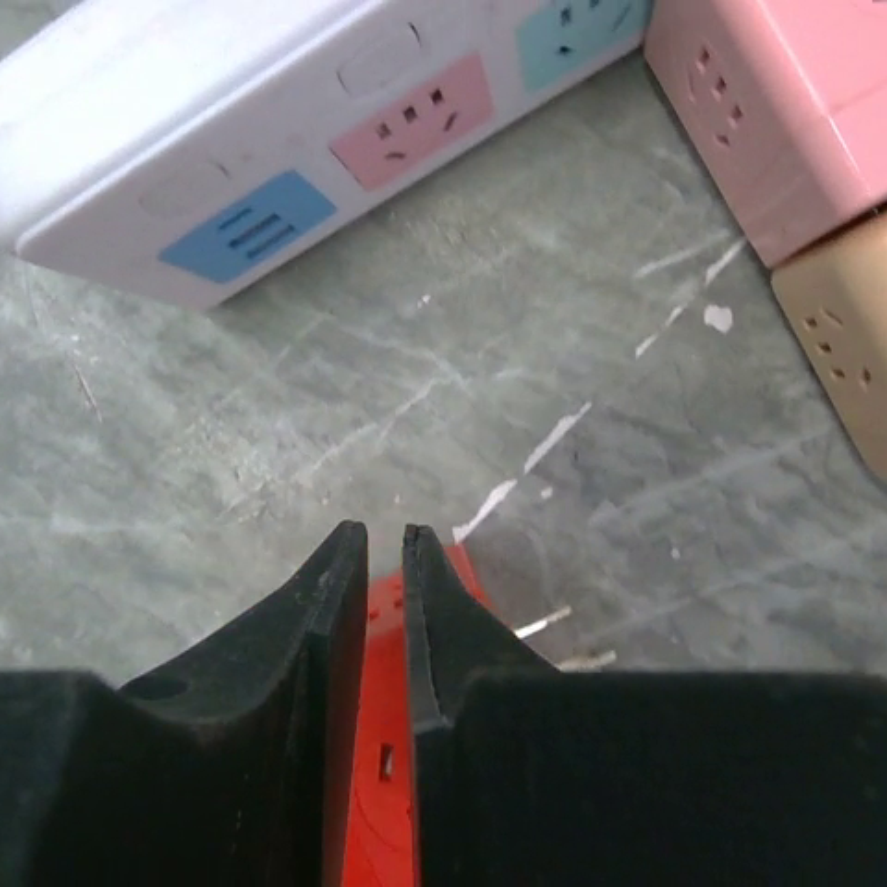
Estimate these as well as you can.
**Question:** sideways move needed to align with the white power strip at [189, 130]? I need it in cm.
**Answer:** left: 3.1

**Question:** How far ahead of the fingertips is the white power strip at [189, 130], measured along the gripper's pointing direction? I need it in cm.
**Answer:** 4.0

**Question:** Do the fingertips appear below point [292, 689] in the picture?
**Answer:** no

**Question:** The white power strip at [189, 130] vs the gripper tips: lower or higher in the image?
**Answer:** higher

